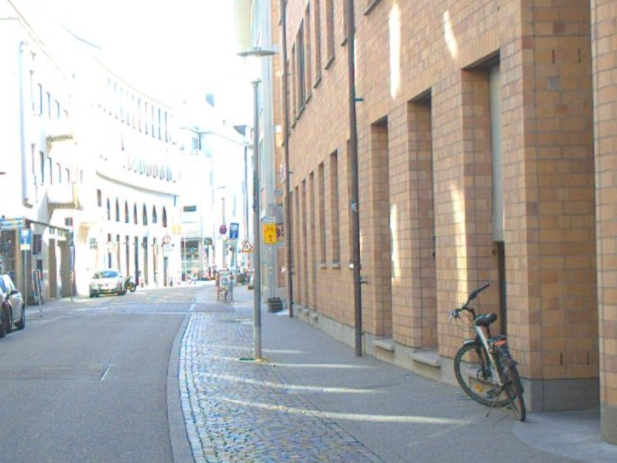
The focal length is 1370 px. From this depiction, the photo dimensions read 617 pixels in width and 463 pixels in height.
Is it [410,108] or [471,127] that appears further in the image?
[410,108]

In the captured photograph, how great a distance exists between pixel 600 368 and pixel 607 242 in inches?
106

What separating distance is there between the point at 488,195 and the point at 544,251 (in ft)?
7.72

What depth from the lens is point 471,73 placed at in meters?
15.9

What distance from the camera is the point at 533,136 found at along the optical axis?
13.6 meters

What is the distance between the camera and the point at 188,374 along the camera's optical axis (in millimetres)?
19338

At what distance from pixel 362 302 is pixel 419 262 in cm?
371

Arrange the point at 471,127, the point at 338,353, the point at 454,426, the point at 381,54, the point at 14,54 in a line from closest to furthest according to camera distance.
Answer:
1. the point at 454,426
2. the point at 471,127
3. the point at 381,54
4. the point at 338,353
5. the point at 14,54

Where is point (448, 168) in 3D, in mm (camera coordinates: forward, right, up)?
(16786, 1638, 717)

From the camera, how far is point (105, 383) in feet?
57.1

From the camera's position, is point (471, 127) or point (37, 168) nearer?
point (471, 127)

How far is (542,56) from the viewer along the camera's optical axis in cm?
1363

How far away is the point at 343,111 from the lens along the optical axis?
25.3 metres

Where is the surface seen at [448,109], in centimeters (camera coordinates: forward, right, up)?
(1667, 164, 137)

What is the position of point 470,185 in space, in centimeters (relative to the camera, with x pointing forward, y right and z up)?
(1578, 179, 49)

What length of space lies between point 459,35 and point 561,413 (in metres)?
4.75

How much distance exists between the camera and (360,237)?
80.9ft

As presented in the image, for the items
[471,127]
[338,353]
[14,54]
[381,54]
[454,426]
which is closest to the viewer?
[454,426]

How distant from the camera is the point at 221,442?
39.0 ft

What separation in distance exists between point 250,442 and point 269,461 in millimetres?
1282

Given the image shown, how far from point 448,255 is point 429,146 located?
2385mm

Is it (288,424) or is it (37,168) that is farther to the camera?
(37,168)

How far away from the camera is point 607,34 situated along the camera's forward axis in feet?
36.7
